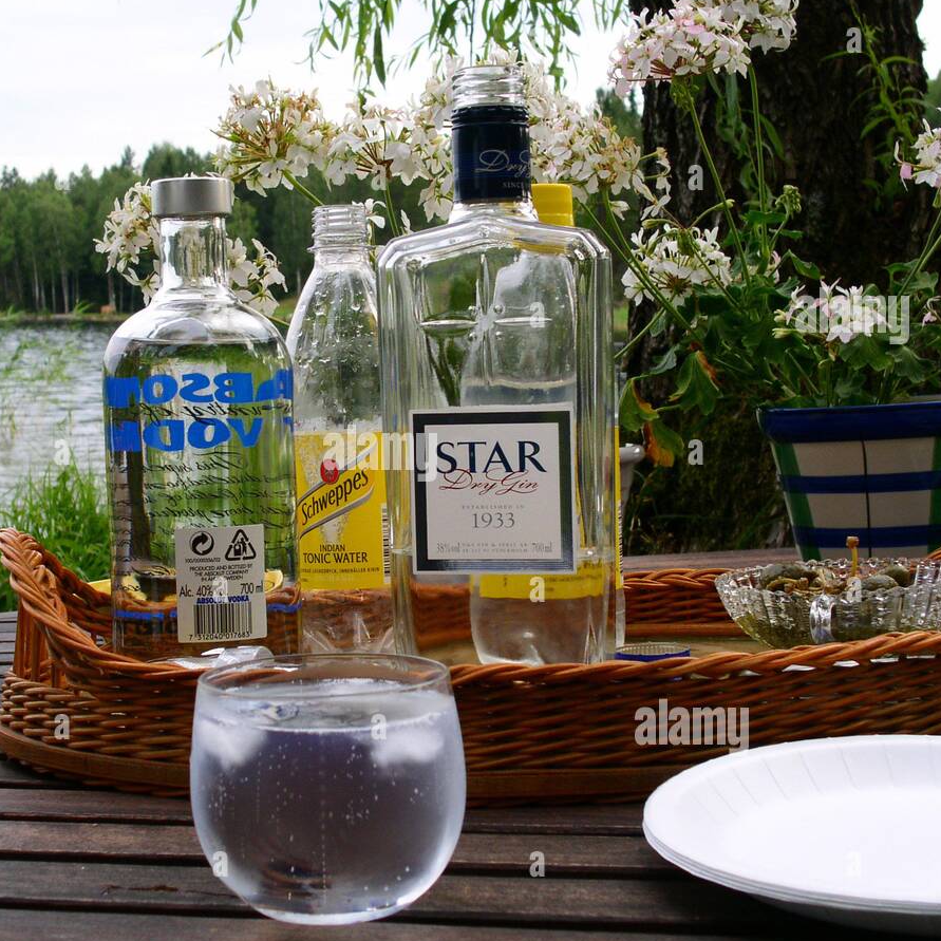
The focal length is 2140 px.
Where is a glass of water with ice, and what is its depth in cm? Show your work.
Location: (326, 782)
Edges: (189, 778), (464, 785)
Apparent size = sqrt((464 - 189)^2 + (785 - 778)^2) = 275 px
Physical size ≈ 10.1 cm
Depth = focal length * physical size / apparent size = 2140 * 10.1 / 275 = 78.6 cm
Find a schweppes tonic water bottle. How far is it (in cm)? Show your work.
Location: (339, 443)
Edges: (335, 207), (347, 648)
Apparent size = sqrt((347 - 335)^2 + (648 - 207)^2) = 441 px
Physical size ≈ 22.3 cm
Depth = focal length * physical size / apparent size = 2140 * 22.3 / 441 = 108.2 cm
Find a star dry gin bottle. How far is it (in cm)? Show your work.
Location: (503, 399)
Edges: (477, 66), (519, 659)
Apparent size = sqrt((519 - 477)^2 + (659 - 66)^2) = 594 px
Physical size ≈ 28.4 cm
Depth = focal length * physical size / apparent size = 2140 * 28.4 / 594 = 102.3 cm
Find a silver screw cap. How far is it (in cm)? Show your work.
Location: (191, 196)
Edges: (151, 198), (230, 195)
Apparent size = sqrt((230 - 151)^2 + (198 - 195)^2) = 79 px
Physical size ≈ 3.7 cm
Depth = focal length * physical size / apparent size = 2140 * 3.7 / 79 = 100.2 cm
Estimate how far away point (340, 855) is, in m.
0.783
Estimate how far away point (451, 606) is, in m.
1.061
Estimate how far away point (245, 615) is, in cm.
98.3
